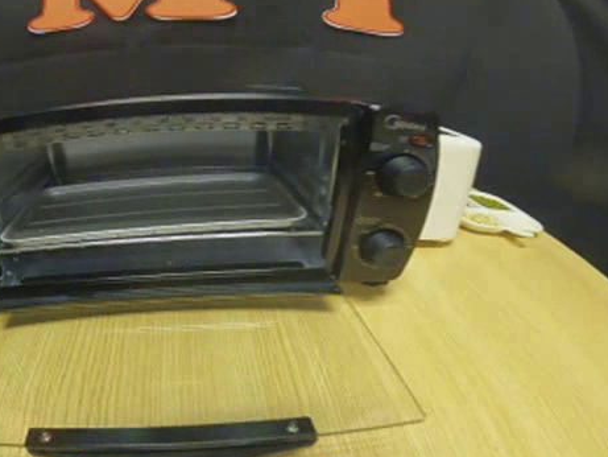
Question: In terms of distance from the camera, does point (314, 163) exceed point (111, 391)?
Answer: yes

Question: What's the length of the vector from point (314, 163) to point (456, 214)? Reply in plain English.
Answer: They're about 21.9 cm apart.

Question: Relative to point (46, 439), how far back does point (456, 214) sit? Reply in plain English.
Answer: 33.6 cm.

Question: Is point (236, 375) farther from the camera than point (290, 321), or is it the other way around? Reply in plain English.
Answer: I think point (290, 321).

Question: Work out how far point (479, 332) is from the camera's viewpoint. Reply in plain English.
Answer: Maybe 35.3 cm.

